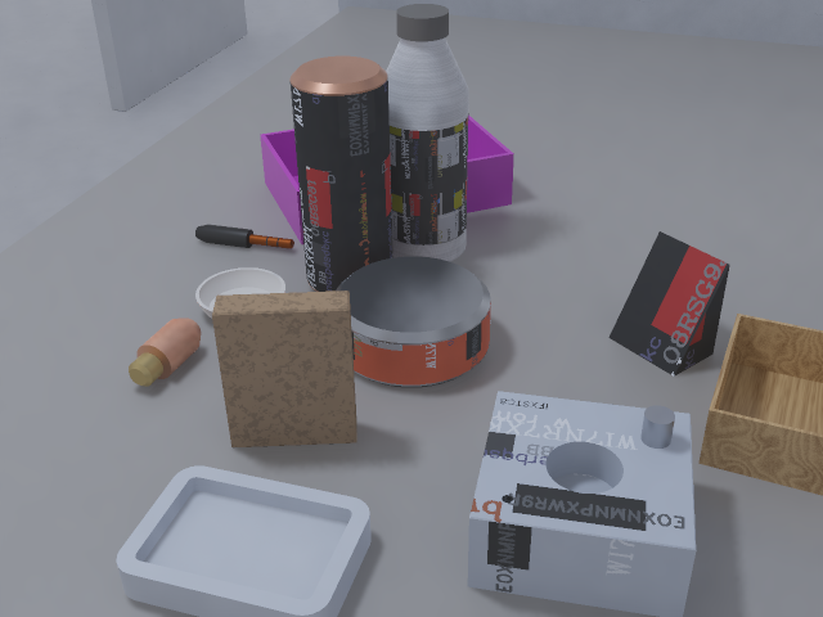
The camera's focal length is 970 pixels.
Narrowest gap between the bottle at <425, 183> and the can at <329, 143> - 0.010 m
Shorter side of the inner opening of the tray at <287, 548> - 0.051 m
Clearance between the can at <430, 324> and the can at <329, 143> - 0.011 m
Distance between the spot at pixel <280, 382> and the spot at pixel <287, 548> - 0.080 m
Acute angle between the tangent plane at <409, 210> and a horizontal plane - 90 degrees
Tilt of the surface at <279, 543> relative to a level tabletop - 0 degrees
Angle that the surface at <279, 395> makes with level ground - 90 degrees
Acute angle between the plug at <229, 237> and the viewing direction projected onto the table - 74 degrees
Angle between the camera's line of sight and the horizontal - 33 degrees
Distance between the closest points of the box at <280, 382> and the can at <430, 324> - 0.029 m
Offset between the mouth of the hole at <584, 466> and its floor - 0.018 m
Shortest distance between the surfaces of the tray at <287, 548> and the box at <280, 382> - 0.030 m
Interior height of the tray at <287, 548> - 0.008 m
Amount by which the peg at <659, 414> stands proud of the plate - 0.013 m
